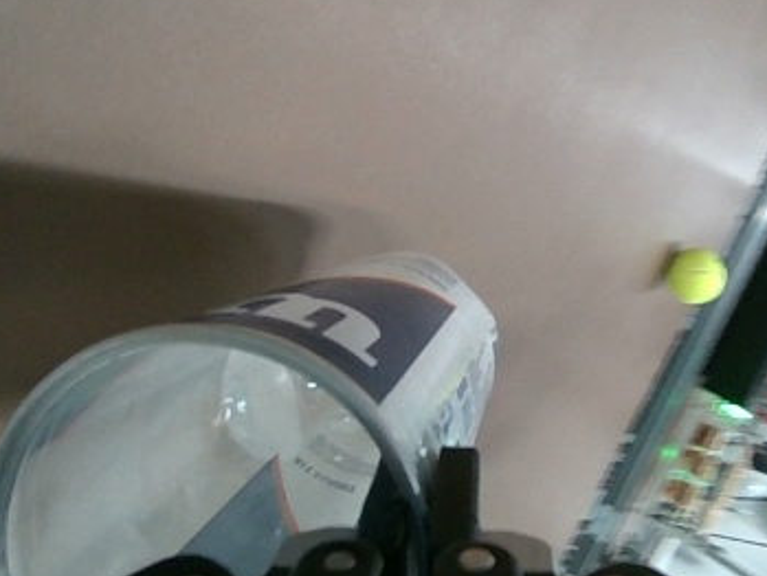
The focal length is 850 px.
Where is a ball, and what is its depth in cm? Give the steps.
Location: (697, 275)
Edge pixels: (667, 277), (726, 277)
Span in the image = 726 - 667 = 59 px
Physical span ≈ 7.1 cm
Distance from the camera = focal length · physical span / span in the image = 850 · 7.1 / 59 = 102.3 cm
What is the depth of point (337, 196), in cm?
33.9
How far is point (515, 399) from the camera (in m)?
0.706
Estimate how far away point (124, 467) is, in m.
0.180
